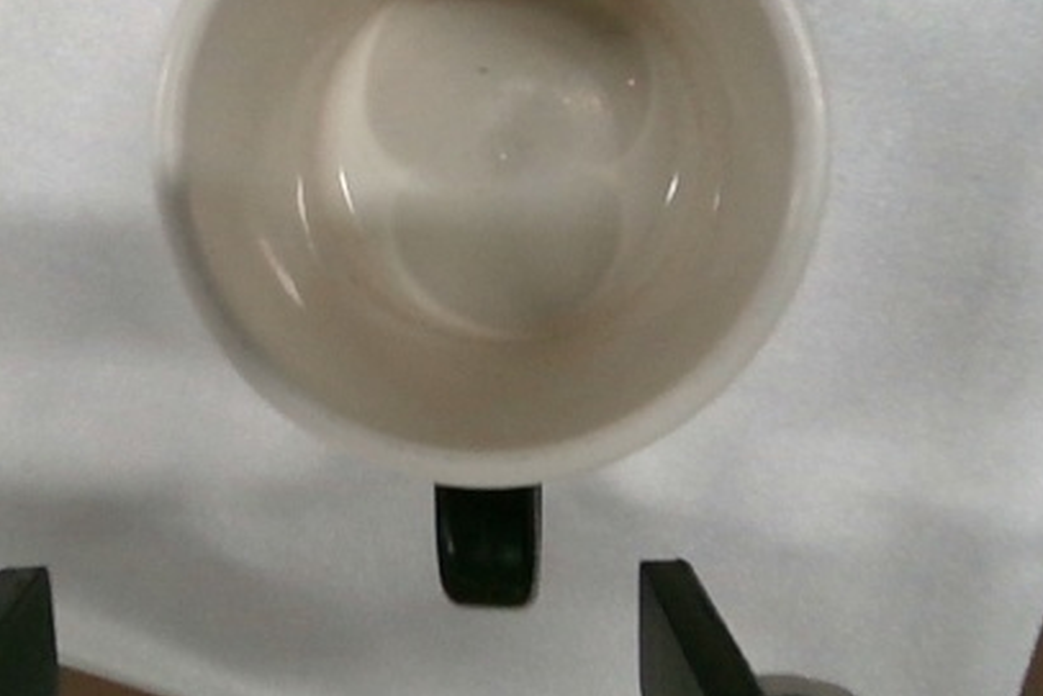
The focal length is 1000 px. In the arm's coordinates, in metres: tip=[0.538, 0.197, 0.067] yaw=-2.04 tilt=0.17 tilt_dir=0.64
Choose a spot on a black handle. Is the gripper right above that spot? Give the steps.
Black handle: at (486, 522)
Going straight down, the gripper lands at: (405, 472)
Gap right in the image ~ 0.022 m
Gap up in the image ~ 0.007 m (as if seen from straight overhead; perspective puts the point's pixel below the landing spot)
Image right, in the arm's axes = (cos(yaw), sin(yaw)) = (cos(-2.04), sin(-2.04)) = (-0.452, -0.892)
Image up, in the arm's axes = (-sin(yaw), cos(yaw)) = (0.892, -0.452)
Move = gap right * image right + gap up * image up = 0.022 * (-0.452, -0.892) + 0.007 * (0.892, -0.452) = (-0.004, -0.023) m
Goal = tip + move = (0.538, 0.197) + (-0.004, -0.023) = (0.534, 0.174) m
Distance to move = sqrt((-0.004)**2 + (-0.023)**2) = 0.023 m
Lined up (within 0.02 m)? 0.023 >= 0.02, so no
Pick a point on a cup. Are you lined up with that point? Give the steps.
Cup: at (491, 109)
Going straight down, the gripper lands at: (405, 472)
Gap right in the image ~ 0.021 m
Gap up in the image ~ 0.081 m
Image right, in the arm's axes = (cos(yaw), sin(yaw)) = (cos(-2.04), sin(-2.04)) = (-0.452, -0.892)
Image up, in the arm's axes = (-sin(yaw), cos(yaw)) = (0.892, -0.452)
Move = gap right * image right + gap up * image up = 0.021 * (-0.452, -0.892) + 0.081 * (0.892, -0.452) = (0.063, -0.055) m
Goal = tip + move = (0.538, 0.197) + (0.063, -0.055) = (0.601, 0.142) m
Distance to move = sqrt(0.063**2 + (-0.055)**2) = 0.084 m
Lined up (within 0.02 m)? 0.084 >= 0.02, so no
